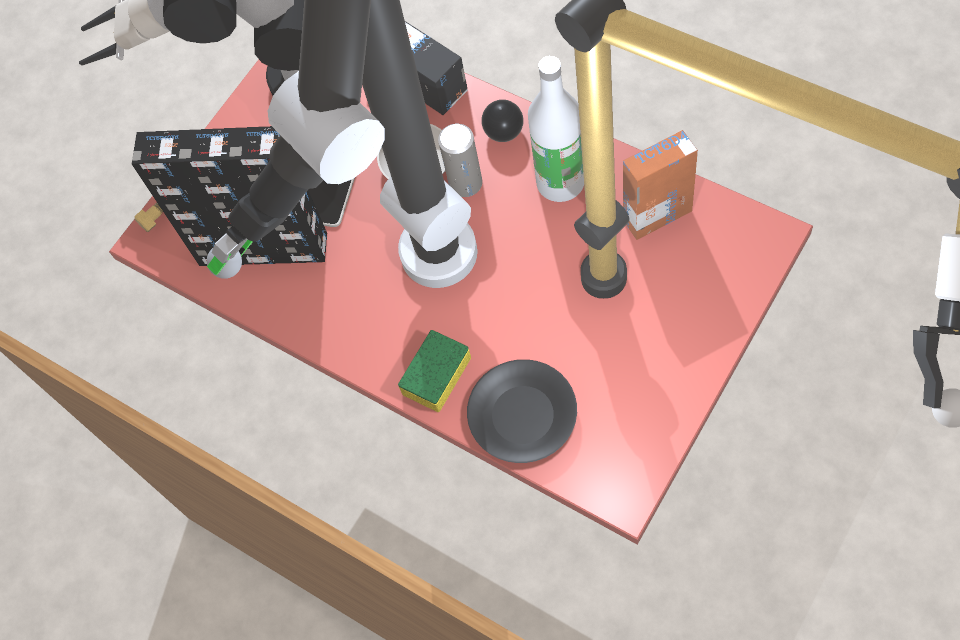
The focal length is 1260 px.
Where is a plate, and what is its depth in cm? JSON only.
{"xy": [522, 411], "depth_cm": 181.3}
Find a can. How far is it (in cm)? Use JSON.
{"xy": [460, 159], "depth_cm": 187.6}
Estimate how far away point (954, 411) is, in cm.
135.6
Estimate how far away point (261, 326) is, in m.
1.921
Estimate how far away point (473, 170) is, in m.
1.919
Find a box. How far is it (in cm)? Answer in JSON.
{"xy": [659, 184], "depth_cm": 179.9}
